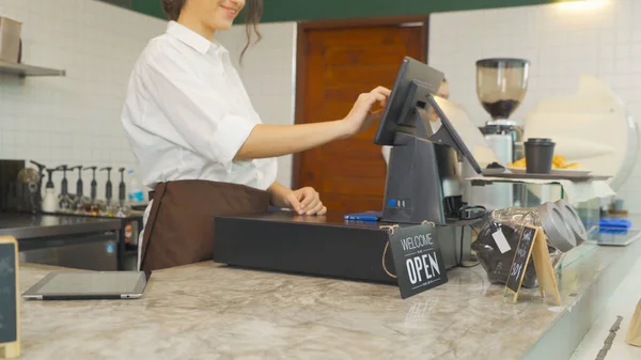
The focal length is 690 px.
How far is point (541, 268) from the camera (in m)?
1.225
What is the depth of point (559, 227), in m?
1.326
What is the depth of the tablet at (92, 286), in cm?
119.8
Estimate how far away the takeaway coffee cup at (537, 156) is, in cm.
189.8
